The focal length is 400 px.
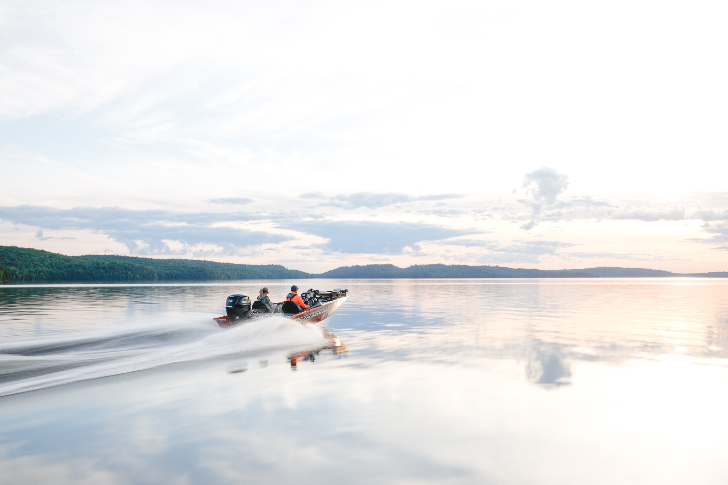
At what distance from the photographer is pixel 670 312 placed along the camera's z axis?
2959 centimetres

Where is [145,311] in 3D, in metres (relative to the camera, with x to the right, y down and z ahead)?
(-16.89, 5.35, 31.20)

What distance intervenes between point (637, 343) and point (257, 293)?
2298 inches

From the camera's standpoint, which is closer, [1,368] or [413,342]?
[1,368]

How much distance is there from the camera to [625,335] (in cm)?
1875

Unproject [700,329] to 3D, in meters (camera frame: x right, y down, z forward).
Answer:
(17.17, 4.47, 20.66)

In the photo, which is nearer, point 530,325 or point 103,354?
point 103,354

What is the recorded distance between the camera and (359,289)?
7419cm

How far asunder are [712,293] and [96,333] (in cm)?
7190

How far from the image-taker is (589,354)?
14555 mm

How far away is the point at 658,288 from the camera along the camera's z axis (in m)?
75.2

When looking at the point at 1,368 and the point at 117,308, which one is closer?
the point at 1,368

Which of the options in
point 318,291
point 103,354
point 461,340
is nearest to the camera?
point 103,354

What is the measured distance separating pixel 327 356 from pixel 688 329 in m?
18.9

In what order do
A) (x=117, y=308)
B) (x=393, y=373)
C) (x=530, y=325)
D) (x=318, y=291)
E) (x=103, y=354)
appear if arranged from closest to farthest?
(x=393, y=373) < (x=103, y=354) < (x=530, y=325) < (x=318, y=291) < (x=117, y=308)

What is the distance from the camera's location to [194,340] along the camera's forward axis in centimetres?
1825

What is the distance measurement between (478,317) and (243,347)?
16.1m

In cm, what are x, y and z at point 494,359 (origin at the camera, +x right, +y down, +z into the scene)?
(453, 403, 1398)

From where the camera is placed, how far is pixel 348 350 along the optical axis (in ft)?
51.8

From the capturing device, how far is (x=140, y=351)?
15852 millimetres

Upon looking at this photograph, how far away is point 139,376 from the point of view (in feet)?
39.0

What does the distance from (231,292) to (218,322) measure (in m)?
46.0

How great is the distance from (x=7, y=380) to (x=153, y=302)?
31.7 metres
